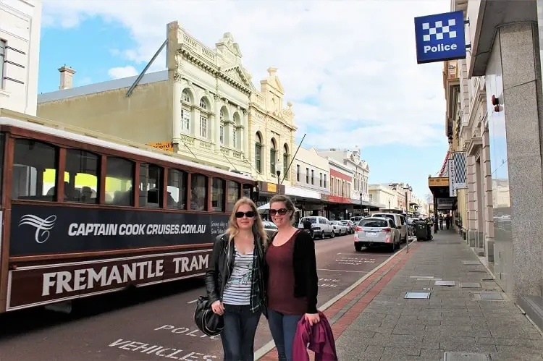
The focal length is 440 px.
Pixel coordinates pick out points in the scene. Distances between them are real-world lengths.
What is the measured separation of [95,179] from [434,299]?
6333 millimetres

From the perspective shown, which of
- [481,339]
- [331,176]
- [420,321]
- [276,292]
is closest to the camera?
[276,292]

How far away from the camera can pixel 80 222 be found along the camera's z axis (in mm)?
6637

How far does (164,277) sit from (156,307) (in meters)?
0.67

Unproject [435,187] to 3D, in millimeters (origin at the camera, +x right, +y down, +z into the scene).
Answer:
(13125, 579, 34844)

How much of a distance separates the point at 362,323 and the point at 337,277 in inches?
227

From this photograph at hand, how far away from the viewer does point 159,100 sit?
83.5ft

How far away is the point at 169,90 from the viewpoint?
25109 millimetres

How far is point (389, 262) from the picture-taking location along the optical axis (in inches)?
584

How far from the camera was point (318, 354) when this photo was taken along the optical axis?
3252mm

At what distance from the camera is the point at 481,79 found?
36.8 ft

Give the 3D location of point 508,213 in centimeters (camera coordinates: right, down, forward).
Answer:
(388, 53, 712)

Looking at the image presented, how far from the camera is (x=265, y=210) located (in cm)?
2544

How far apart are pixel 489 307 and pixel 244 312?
5.38 m

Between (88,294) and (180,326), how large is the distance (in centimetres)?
151

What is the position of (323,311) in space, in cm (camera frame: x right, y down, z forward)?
(88, 220, 730)

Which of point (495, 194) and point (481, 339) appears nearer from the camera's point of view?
point (481, 339)

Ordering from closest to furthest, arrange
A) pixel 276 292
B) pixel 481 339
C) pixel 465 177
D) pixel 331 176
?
pixel 276 292 < pixel 481 339 < pixel 465 177 < pixel 331 176

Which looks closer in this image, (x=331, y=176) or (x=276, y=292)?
(x=276, y=292)

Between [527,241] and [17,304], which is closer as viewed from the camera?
[17,304]

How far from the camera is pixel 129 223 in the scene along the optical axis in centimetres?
757

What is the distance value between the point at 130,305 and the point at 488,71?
27.5 feet

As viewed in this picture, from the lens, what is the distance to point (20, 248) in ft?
18.9
